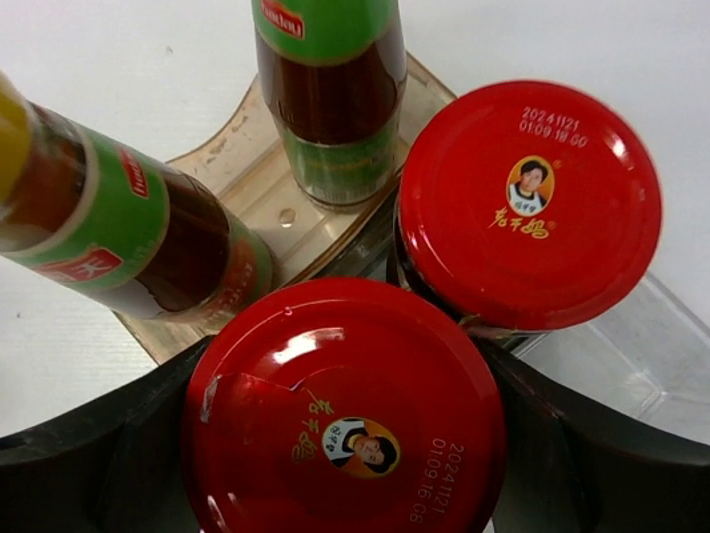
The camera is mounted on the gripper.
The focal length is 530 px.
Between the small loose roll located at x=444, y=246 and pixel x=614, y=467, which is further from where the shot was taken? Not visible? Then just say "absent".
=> absent
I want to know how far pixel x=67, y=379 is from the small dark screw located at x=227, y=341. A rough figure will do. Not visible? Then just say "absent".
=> absent
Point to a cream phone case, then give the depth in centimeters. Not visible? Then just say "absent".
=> absent
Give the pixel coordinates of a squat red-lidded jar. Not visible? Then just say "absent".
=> x=344, y=431
